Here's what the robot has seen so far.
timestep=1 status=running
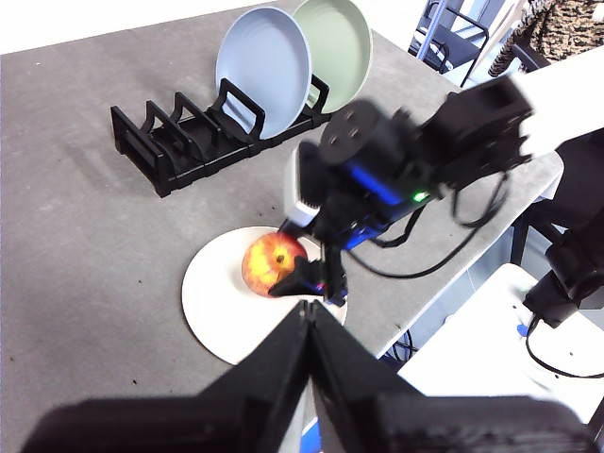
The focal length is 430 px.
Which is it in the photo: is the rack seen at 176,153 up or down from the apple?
Up
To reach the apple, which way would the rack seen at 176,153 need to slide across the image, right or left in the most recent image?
Right
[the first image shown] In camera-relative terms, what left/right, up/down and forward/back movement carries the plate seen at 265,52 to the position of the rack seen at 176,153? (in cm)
12.7 centimeters left / 16.6 centimeters down / 4.1 centimeters back
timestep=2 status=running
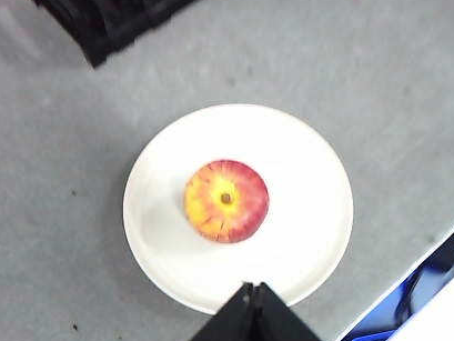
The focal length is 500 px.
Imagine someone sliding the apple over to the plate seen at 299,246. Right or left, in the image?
Right
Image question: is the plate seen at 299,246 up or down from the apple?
Down
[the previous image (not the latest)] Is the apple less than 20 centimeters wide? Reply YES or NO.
YES
